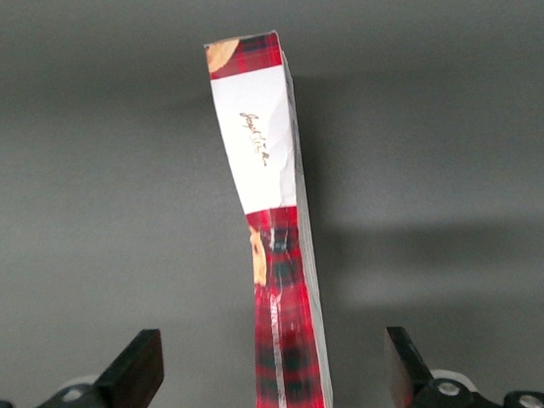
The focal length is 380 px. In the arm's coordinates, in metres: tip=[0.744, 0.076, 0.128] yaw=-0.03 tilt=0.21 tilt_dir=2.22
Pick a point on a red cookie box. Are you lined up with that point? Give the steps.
Red cookie box: at (272, 261)
Spot straight below the gripper: (282, 309)
Error right in the picture ≈ -0.006 m
Error up in the picture ≈ 0.025 m
Picture right, in the arm's axes = (cos(yaw), sin(yaw)) = (cos(-0.03), sin(-0.03)) = (1.000, -0.030)
Picture up, in the arm's axes = (-sin(yaw), cos(yaw)) = (0.030, 1.000)
Move = error right × picture right + error up × picture up = -0.006 × (1.000, -0.030) + 0.025 × (0.030, 1.000) = (-0.005, 0.025) m
Goal = tip + move = (0.744, 0.076) + (-0.005, 0.025) = (0.739, 0.101) m
Length of the move = √((-0.005)² + 0.025²) = 0.025 m
Lined up (within 0.02 m)? 0.025 ≥ 0.02, so no
